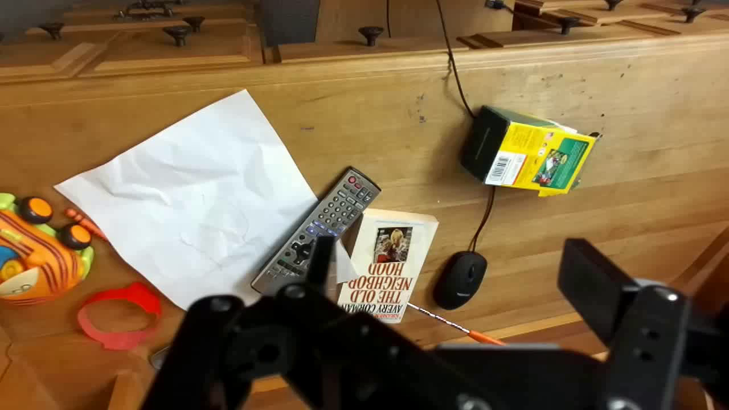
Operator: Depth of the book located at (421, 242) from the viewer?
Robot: 54.8 cm
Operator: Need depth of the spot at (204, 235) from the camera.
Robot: 47.4 cm
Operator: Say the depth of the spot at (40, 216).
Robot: 41.7 cm
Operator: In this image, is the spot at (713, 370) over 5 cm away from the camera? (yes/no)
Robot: yes
